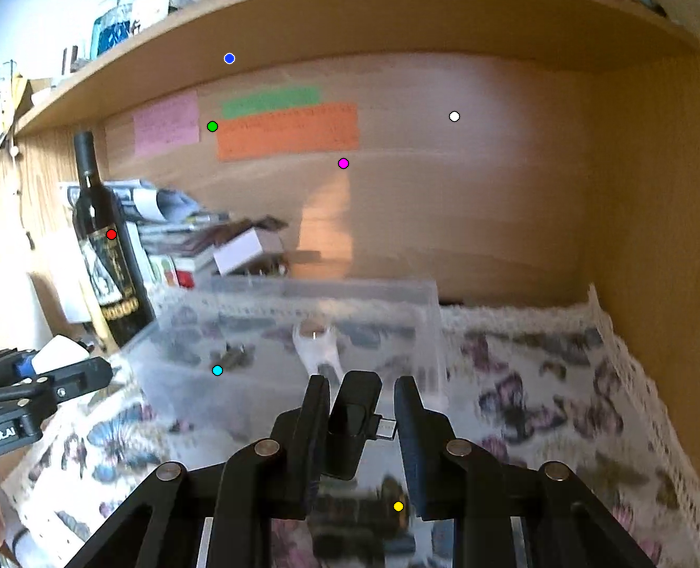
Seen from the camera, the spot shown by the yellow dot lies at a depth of six inches.
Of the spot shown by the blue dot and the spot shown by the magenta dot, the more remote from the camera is the spot shown by the magenta dot.
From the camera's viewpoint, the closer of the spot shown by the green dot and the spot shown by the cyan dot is the spot shown by the cyan dot.
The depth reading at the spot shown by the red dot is twelve inches.
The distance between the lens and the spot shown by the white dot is thirteen inches.
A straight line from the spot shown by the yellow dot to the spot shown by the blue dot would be eighteen inches long.
